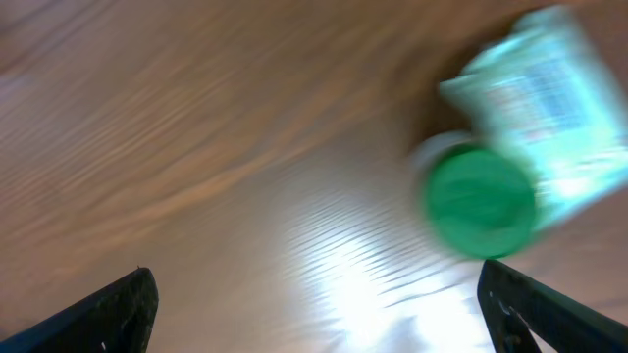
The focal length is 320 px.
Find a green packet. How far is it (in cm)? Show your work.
Pixel: (535, 91)
Endpoints: (499, 43), (606, 194)
Size in pixels = sqrt((606 - 499)^2 + (194 - 43)^2) = 185 px
Physical size: about 13.8 cm
Depth = focal length * physical size / size in pixels = 320 * 13.8 / 185 = 23.9 cm
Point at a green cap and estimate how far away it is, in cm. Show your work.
Pixel: (481, 202)
Endpoints: (480, 148), (480, 257)
Size in pixels = 257 - 148 = 109 px
Physical size: about 6.4 cm
Depth = focal length * physical size / size in pixels = 320 * 6.4 / 109 = 18.8 cm
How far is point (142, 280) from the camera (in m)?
0.09
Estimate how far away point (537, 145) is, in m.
0.23
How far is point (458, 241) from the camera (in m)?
0.19
